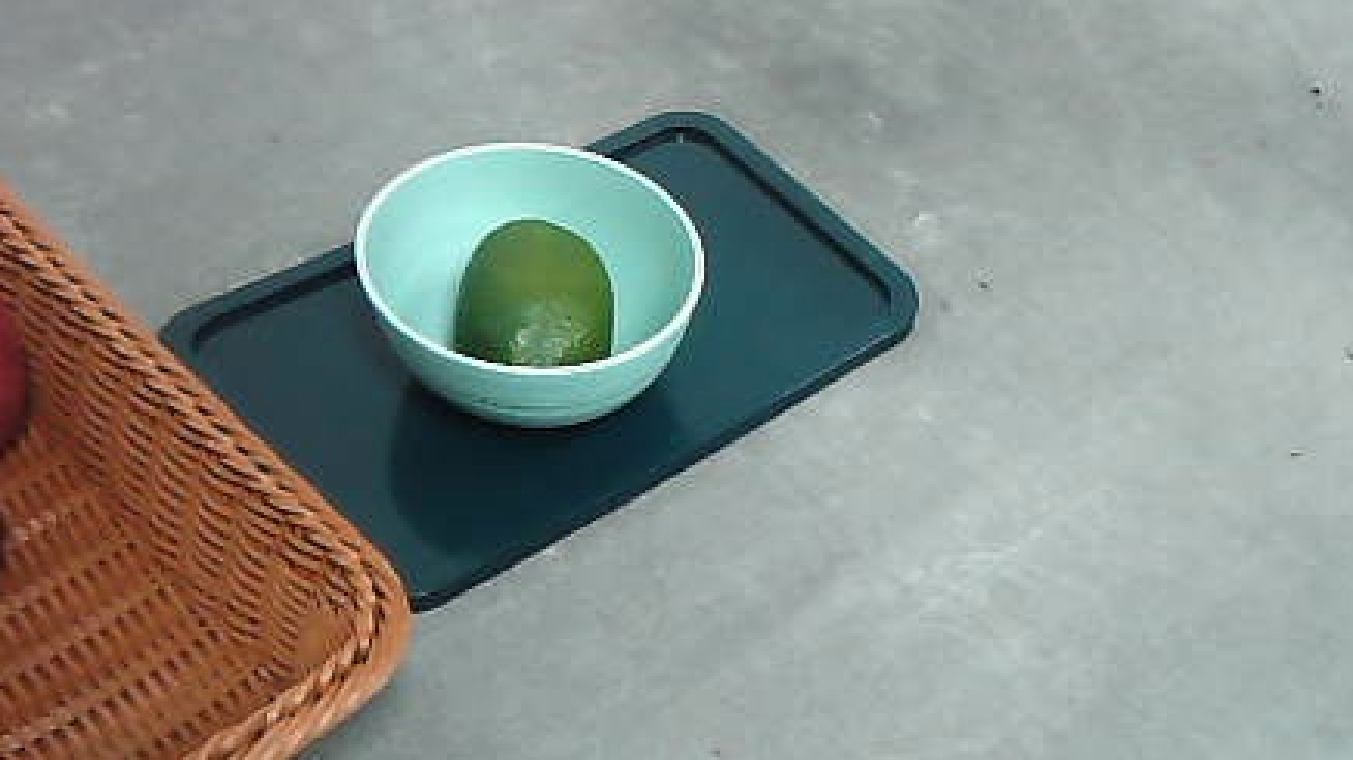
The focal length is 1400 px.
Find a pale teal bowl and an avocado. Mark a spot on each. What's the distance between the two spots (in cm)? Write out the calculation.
Pale teal bowl: at (420, 234), depth ≈ 52.4 cm
Avocado: at (535, 290), depth ≈ 51.0 cm
Offset across the image ≈ 5.1 cm
Depth offset = 52.4 - 51.0 = 1.4 cm
Straight-line distance = sqrt(offset across the image^2 + depth offset^2) = sqrt(5.1^2 + 1.4^2) = 5.3 cm
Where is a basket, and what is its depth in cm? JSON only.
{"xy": [138, 652], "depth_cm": 44.2}
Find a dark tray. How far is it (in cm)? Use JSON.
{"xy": [789, 296], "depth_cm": 59.1}
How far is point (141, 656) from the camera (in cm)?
44.2
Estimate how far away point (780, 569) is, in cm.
51.0
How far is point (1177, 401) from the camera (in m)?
0.590
